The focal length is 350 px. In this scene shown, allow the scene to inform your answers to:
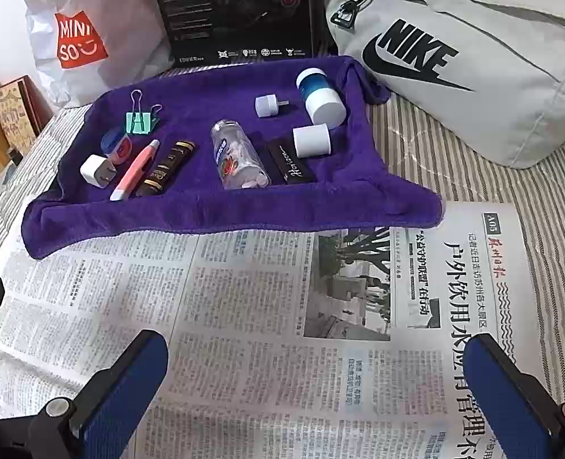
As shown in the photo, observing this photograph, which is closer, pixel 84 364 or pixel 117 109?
pixel 84 364

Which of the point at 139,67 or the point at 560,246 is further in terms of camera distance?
the point at 139,67

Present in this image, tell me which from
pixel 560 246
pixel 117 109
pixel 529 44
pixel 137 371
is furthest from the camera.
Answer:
pixel 117 109

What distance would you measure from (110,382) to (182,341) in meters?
0.171

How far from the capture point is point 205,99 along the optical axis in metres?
0.404

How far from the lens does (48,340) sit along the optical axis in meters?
0.248

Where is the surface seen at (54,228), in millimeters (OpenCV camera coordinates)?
(-233, -2, 299)

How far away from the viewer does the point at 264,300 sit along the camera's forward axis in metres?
0.253

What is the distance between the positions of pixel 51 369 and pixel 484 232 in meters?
0.380

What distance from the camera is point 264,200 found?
0.876 ft

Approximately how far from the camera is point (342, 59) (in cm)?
36.2

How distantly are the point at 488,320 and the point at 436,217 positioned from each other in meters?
0.092

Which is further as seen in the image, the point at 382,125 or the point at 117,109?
the point at 117,109

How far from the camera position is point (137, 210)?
0.282 meters

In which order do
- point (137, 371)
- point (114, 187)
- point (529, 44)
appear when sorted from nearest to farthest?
point (137, 371)
point (529, 44)
point (114, 187)

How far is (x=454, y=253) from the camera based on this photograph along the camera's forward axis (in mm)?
247

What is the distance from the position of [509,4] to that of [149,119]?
39.4 centimetres

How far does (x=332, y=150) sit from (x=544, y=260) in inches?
8.66

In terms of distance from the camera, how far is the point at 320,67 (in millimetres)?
371

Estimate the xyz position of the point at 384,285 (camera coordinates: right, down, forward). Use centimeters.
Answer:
(7.5, 4.1, 24.5)

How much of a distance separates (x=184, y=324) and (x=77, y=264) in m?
0.140

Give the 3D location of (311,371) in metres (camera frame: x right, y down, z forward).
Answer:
(0.018, 0.094, 0.217)

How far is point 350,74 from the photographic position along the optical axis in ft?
1.143
